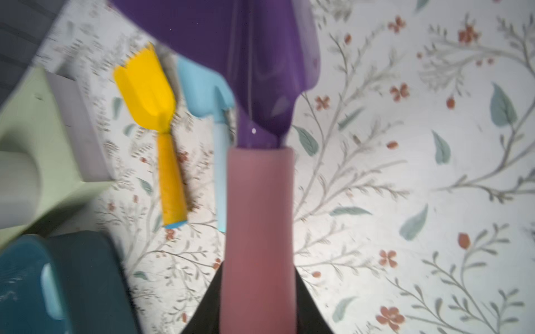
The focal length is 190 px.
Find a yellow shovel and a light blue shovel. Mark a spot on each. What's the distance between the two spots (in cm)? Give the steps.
Yellow shovel: at (142, 82), depth ~ 23.5 cm
Light blue shovel: at (207, 91), depth ~ 21.4 cm
Difference in the image plane ~ 8.9 cm
Depth difference = 23.5 - 21.4 = 2.1 cm
Straight-line distance = sqrt(difference in the image plane**2 + depth difference**2) = sqrt(8.9**2 + 2.1**2) = 9.1 cm
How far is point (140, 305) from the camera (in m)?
0.244
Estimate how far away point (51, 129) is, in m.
0.248
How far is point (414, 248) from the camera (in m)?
0.156
